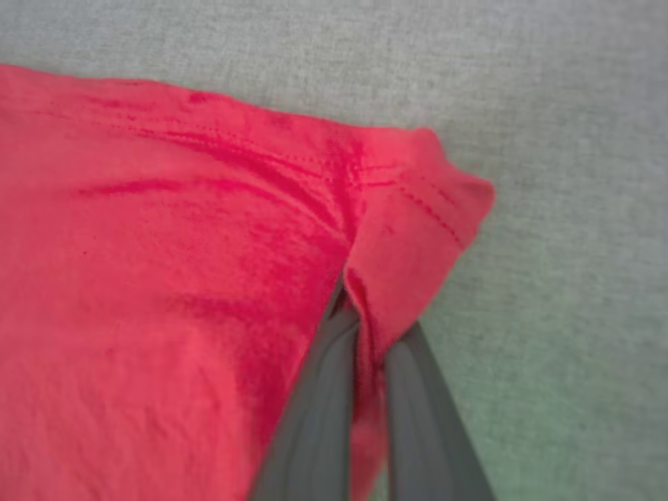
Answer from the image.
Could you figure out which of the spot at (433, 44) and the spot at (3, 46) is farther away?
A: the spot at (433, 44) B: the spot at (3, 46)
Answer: B
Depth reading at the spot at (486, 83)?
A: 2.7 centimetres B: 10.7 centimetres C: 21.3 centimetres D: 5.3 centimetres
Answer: B
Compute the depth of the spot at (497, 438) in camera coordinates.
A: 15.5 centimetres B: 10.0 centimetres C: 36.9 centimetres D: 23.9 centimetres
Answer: B
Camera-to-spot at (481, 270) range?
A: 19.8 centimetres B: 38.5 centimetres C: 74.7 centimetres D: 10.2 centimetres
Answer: D
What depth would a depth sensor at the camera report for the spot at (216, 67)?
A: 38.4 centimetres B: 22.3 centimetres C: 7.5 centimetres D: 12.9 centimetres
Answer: D
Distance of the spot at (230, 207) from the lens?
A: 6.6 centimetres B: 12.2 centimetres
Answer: B
